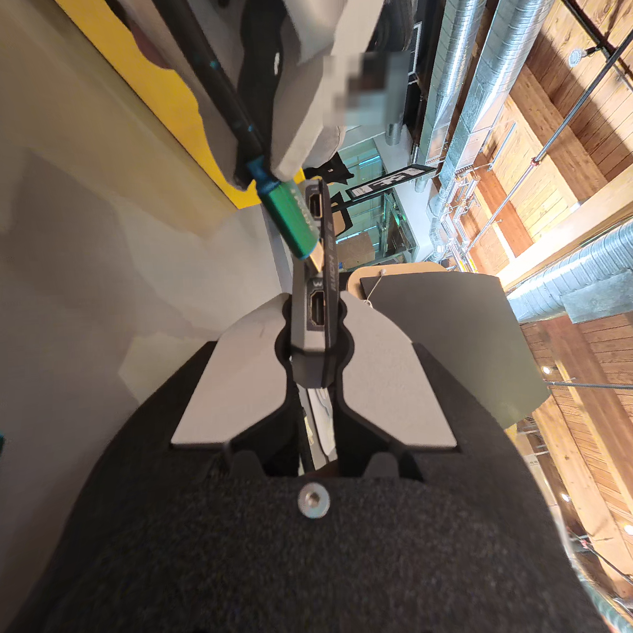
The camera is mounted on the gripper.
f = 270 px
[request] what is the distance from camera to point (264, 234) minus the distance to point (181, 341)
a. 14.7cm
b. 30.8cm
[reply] b.
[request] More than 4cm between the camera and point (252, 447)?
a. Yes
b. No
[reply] a.
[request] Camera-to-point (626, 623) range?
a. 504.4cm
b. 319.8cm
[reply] b.
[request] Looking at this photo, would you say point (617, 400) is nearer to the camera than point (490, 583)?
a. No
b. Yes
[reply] a.
